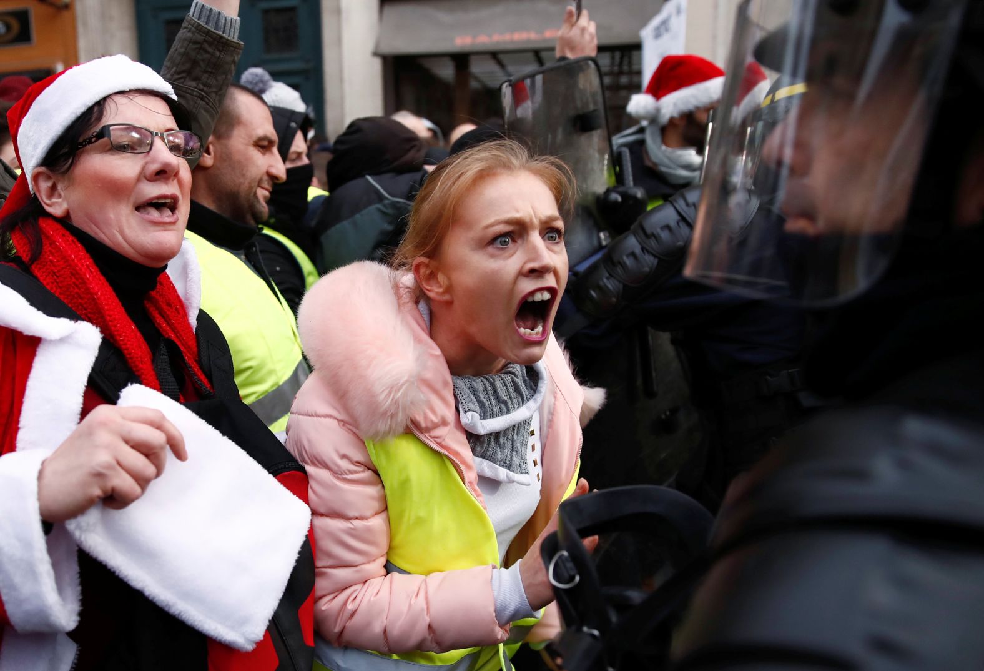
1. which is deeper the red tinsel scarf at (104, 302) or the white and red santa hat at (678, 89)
The white and red santa hat
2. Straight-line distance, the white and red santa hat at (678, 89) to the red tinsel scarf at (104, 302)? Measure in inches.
61.7 inches
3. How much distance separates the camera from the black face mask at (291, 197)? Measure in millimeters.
2371 millimeters
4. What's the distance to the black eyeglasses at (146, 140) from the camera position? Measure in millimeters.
1357 millimeters
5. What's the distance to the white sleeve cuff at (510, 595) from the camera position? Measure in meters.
1.346 meters
